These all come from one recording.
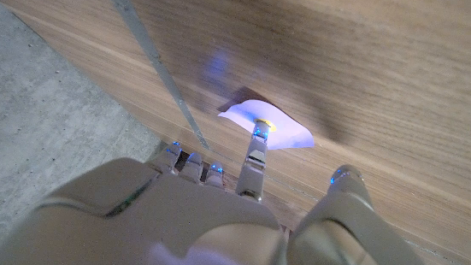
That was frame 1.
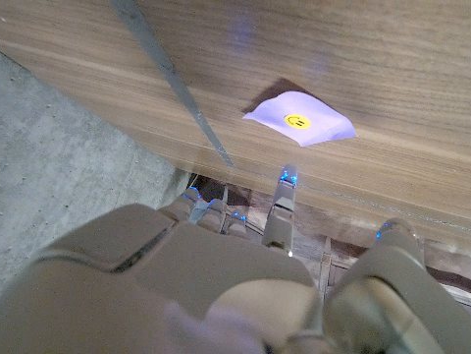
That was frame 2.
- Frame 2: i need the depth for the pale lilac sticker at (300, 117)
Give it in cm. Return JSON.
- {"value_cm": 18.3}
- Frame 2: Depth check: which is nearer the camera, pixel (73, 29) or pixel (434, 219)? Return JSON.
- {"value": "pixel (73, 29)"}
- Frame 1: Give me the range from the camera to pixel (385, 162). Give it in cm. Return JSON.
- {"value_cm": 10.7}
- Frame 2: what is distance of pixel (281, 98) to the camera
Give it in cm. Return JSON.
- {"value_cm": 15.6}
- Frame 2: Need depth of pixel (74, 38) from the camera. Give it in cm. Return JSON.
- {"value_cm": 19.5}
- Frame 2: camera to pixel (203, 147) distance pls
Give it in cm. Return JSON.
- {"value_cm": 38.7}
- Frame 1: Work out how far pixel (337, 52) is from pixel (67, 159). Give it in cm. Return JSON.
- {"value_cm": 49.9}
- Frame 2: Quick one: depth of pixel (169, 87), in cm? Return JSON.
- {"value_cm": 21.9}
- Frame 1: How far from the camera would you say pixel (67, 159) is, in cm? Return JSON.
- {"value_cm": 38.4}
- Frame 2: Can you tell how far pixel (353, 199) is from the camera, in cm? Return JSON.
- {"value_cm": 40.5}
